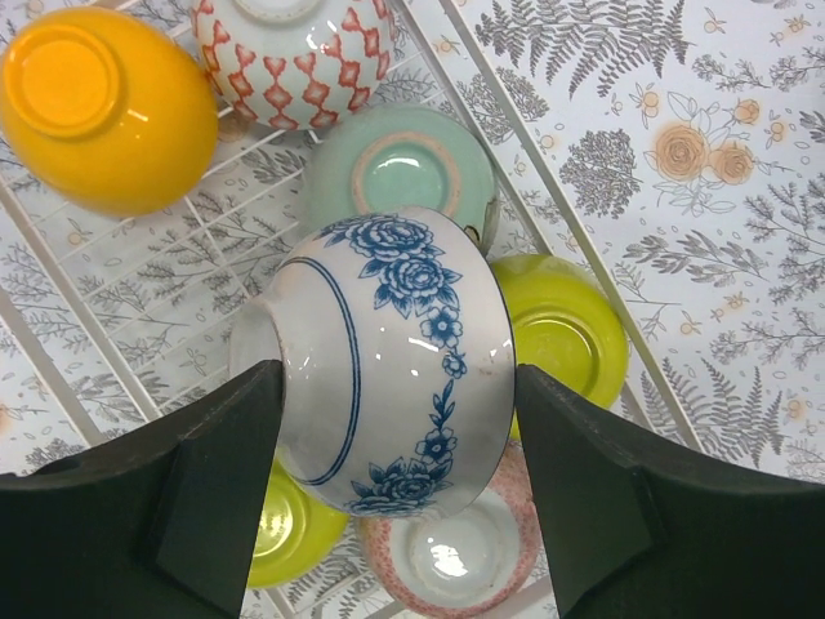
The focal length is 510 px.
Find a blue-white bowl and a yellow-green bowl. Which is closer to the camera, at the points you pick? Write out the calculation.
Blue-white bowl: at (382, 315), depth ≈ 14.3 cm
Yellow-green bowl: at (569, 332), depth ≈ 25.8 cm
Depths: 14.3 < 25.8
Closer: blue-white bowl
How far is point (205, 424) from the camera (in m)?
0.10
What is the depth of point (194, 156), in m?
0.28
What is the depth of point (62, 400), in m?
0.34
